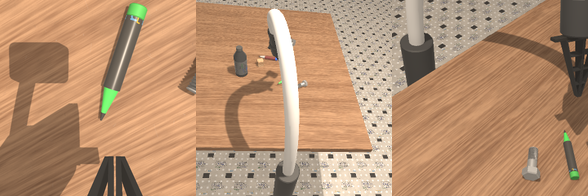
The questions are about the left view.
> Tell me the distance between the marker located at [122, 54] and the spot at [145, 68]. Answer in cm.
3 centimetres
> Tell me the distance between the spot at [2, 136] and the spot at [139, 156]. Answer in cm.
15 centimetres
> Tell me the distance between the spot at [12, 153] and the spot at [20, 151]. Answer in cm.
1 centimetre
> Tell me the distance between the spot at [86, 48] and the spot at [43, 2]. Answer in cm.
6 centimetres
